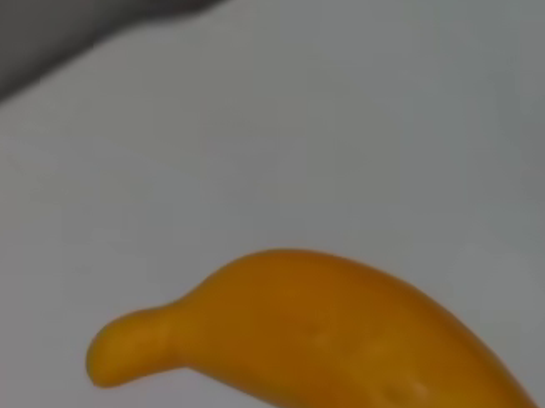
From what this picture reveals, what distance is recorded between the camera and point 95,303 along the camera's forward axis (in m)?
0.421

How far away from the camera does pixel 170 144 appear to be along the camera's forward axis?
0.455m

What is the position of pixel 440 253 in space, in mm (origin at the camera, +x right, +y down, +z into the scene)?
(63, 19, 377)

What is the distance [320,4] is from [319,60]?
3.6 cm

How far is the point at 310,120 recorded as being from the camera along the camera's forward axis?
0.436 meters

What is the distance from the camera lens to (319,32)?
464 mm

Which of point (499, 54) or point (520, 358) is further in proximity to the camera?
point (499, 54)

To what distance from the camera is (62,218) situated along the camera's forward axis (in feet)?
1.484

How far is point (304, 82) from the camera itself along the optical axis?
17.71 inches

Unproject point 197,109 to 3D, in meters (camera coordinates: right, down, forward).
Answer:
(-0.034, -0.043, 0.460)

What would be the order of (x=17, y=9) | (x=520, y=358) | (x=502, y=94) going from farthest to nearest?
(x=17, y=9), (x=502, y=94), (x=520, y=358)

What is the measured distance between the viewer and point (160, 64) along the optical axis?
0.479m

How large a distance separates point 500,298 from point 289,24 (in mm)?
180

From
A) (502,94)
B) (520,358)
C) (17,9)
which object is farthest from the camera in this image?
(17,9)

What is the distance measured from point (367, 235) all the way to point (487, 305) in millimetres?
58

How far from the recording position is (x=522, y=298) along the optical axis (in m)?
0.355

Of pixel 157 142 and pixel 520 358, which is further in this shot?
pixel 157 142

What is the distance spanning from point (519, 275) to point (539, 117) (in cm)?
7.1

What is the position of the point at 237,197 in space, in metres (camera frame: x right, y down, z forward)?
(-0.015, -0.003, 0.427)

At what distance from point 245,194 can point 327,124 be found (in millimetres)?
46

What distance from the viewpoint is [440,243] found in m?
0.380

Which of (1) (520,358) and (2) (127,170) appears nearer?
(1) (520,358)

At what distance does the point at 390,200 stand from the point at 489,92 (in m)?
0.062
